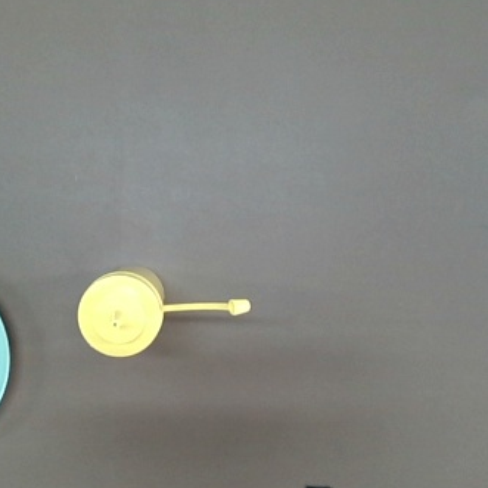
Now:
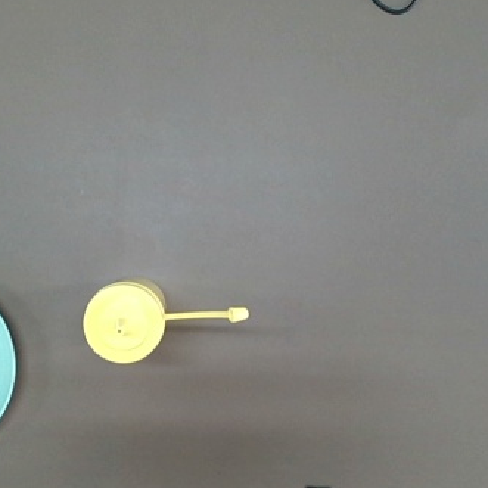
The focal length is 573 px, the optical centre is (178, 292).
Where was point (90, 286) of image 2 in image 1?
[86, 275]
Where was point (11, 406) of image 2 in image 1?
[5, 399]
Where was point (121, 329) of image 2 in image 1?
[117, 322]
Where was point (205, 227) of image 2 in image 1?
[205, 214]
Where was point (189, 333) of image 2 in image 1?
[188, 324]
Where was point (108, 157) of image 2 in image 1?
[104, 140]
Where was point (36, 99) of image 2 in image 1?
[28, 80]
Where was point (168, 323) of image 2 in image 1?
[167, 315]
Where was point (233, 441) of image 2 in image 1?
[234, 434]
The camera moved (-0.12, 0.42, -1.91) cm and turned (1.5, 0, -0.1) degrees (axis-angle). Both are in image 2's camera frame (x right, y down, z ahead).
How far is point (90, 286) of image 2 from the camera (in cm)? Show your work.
Match in image 1: (86, 275)
Lens distortion: small
Without the rotation = (86, 275) rotated by (-1.5, 0, 0.1) degrees = (86, 290)
Disparity in x = 86 - 90 = -4 px, too small to triangulate
Depth by eye: about 60.2 cm
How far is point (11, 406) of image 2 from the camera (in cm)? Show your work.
Match in image 1: (5, 399)
Lens distortion: small
Without the rotation = (5, 399) rotated by (-1.5, 0, 0.1) degrees = (4, 414)
Disparity in y = 414 - 406 = 8 px, too small to triangulate
Depth by eye: about 61.1 cm
